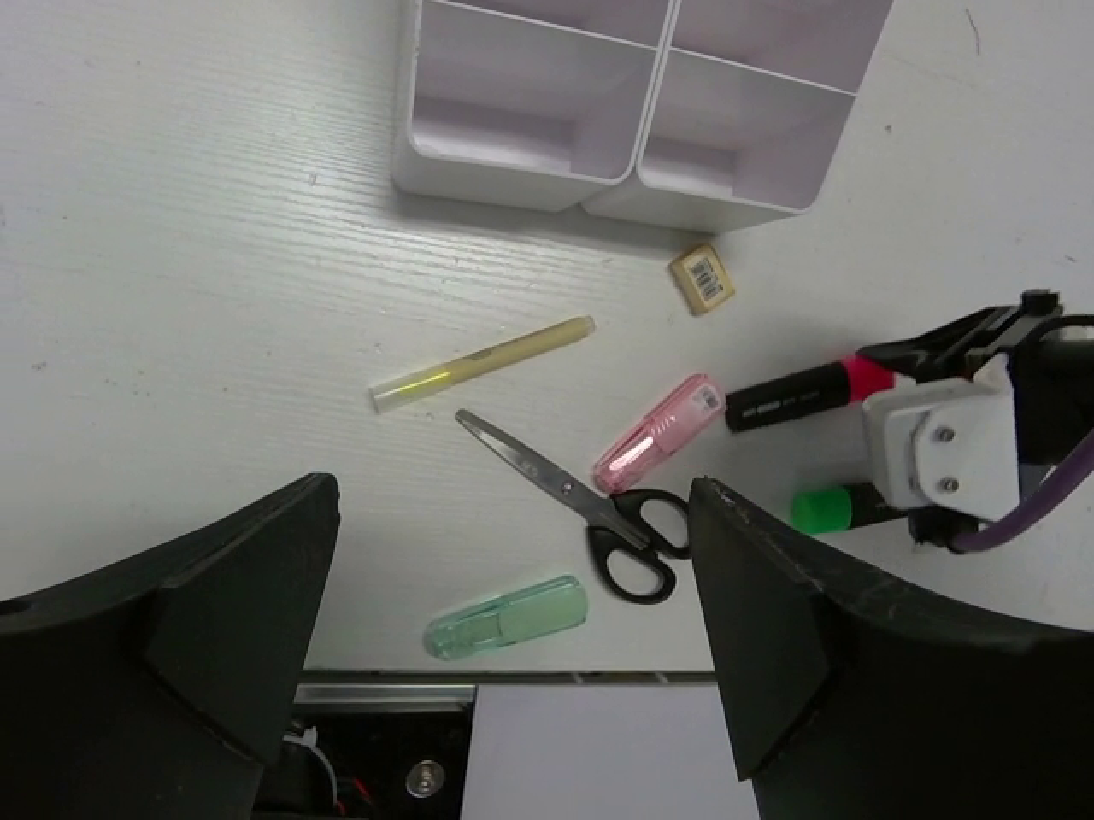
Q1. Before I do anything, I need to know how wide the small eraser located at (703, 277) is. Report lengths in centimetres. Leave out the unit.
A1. 2.7

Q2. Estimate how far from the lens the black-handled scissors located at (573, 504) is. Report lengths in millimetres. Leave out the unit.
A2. 363

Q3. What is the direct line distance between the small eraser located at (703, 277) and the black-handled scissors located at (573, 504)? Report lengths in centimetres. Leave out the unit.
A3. 14.2

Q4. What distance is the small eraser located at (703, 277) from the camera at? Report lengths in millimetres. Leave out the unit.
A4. 363

